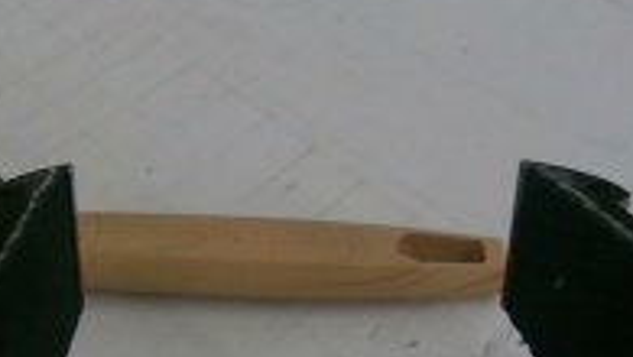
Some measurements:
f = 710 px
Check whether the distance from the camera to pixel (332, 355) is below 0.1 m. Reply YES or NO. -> NO
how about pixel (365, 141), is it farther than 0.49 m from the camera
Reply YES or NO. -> NO
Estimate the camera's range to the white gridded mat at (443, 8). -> 0.27 m
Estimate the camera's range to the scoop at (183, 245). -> 0.18 m
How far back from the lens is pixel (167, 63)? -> 0.25 m
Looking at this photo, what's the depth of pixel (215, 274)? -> 0.18 m
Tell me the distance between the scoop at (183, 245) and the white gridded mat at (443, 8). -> 0.15 m
